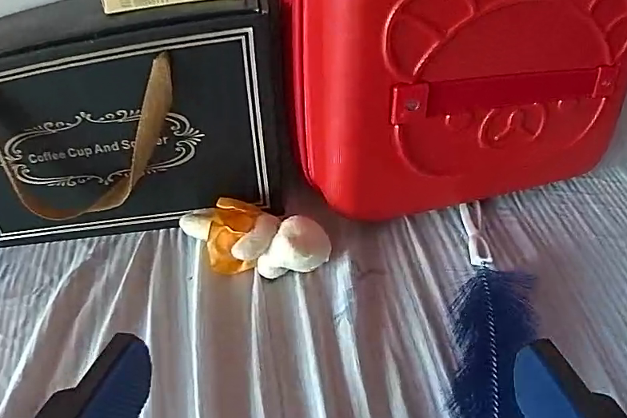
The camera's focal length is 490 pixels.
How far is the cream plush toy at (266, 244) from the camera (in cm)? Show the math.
Actual span ~ 11.4 cm
Opposite edges: (179, 224), (326, 259)
Span in the image = sqrt((326 - 179)**2 + (259 - 224)**2) = 151 px
Distance from the camera = focal length * actual span / span in the image = 490 * 11.4 / 151 = 37.0 cm
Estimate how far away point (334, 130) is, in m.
0.325
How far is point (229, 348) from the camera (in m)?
0.320
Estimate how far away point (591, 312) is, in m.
0.335
